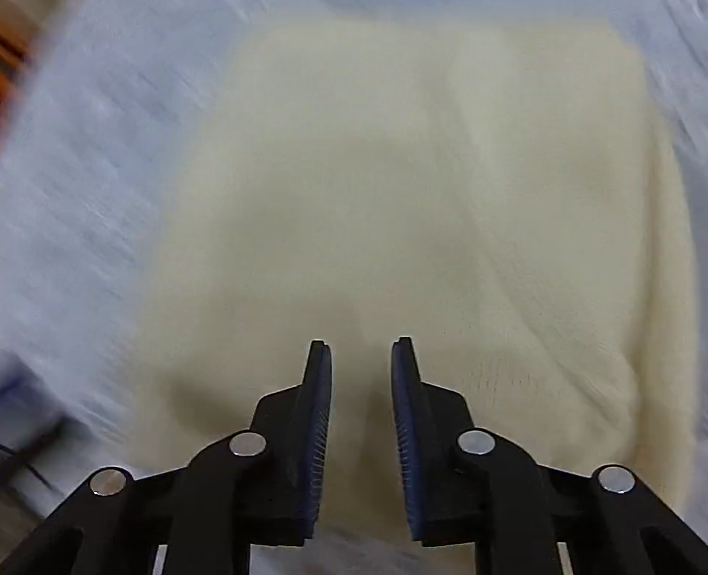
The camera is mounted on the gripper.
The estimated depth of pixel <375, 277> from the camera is 17.2 cm.
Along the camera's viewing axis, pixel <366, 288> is 17.2 cm out.
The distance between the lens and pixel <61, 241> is 36.9 cm.
